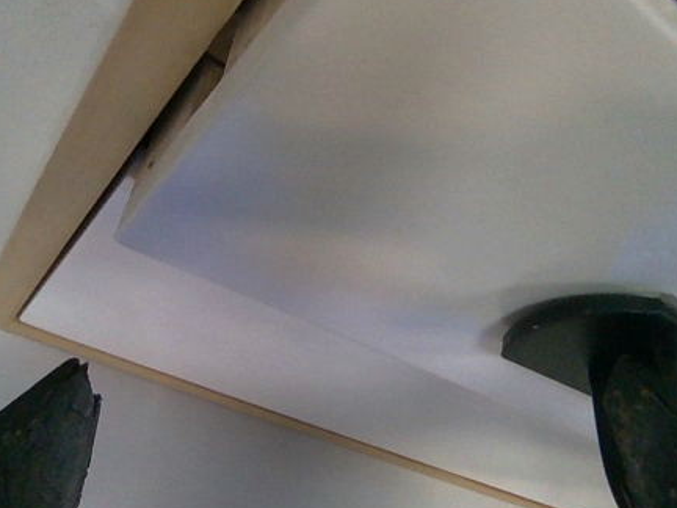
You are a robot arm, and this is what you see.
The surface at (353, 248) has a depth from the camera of 96mm.
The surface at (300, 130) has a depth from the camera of 77mm.
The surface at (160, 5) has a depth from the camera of 80mm.
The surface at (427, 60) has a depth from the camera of 67mm.
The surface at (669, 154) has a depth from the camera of 76mm.
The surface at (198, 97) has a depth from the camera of 89mm.
